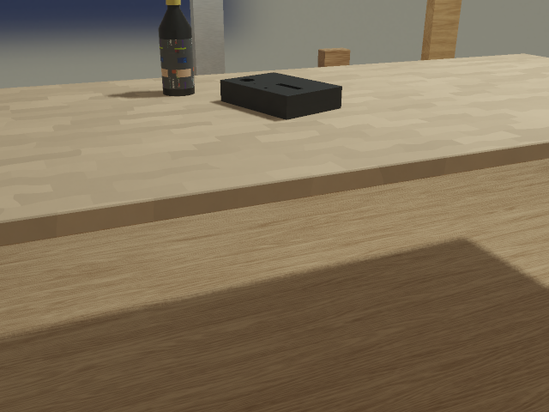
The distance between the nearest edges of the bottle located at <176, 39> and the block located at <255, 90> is 9 cm.
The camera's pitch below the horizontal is 23 degrees.
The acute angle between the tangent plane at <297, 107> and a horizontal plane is 90 degrees.
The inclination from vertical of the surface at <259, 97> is 0 degrees.
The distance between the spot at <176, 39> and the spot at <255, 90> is 22 cm.
